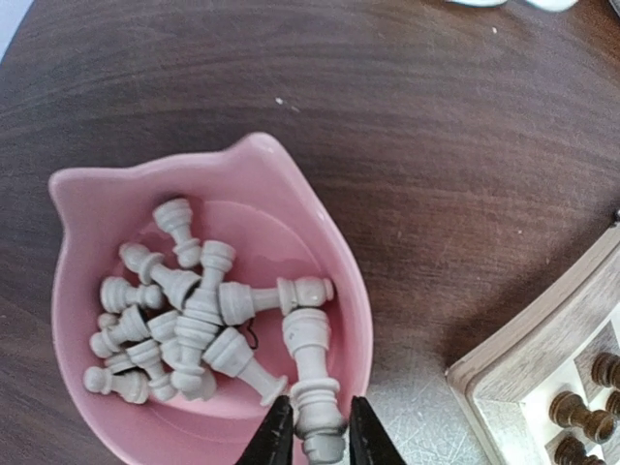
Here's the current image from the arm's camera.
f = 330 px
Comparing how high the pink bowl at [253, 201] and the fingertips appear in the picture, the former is higher.
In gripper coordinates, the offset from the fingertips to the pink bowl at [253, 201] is 27 mm to the left, 50 mm up and 57 mm forward.
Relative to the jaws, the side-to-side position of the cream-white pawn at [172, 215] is 59 mm to the left.
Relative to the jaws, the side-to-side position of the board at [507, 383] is 76 mm to the right.
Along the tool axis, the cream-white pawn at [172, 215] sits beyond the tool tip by 50 mm.
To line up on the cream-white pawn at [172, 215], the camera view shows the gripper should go up.
